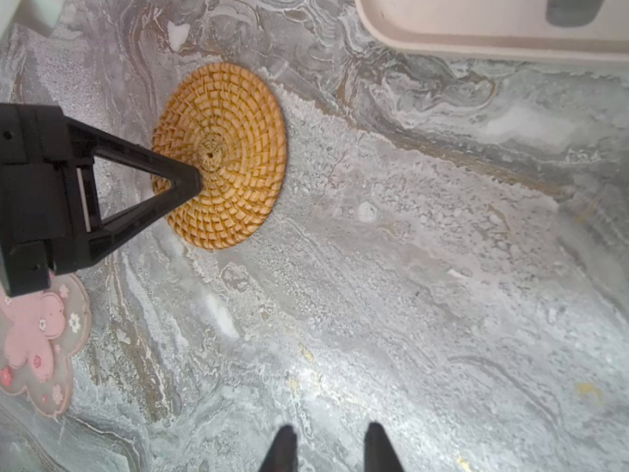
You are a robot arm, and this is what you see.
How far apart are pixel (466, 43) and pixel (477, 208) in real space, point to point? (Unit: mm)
About 70 mm.
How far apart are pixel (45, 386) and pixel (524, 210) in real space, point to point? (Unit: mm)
About 385 mm.
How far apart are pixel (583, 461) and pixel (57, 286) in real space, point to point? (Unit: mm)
About 368 mm.
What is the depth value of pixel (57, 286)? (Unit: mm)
About 314 mm.
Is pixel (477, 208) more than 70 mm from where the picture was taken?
Yep.
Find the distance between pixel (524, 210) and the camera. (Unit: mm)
About 158 mm.
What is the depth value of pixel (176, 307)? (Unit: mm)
About 254 mm.
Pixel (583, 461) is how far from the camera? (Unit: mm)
About 149 mm.
